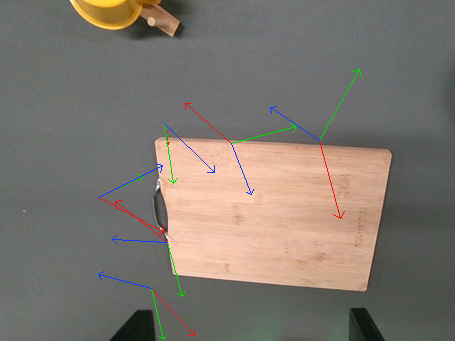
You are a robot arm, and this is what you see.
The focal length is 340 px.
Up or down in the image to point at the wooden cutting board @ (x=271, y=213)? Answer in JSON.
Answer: {"estimate": "up"}
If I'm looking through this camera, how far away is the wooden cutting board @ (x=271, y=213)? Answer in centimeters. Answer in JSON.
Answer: {"estimate_cm": 50.4}
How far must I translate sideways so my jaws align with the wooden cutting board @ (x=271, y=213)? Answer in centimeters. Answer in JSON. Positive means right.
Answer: {"right_cm": 0.6}
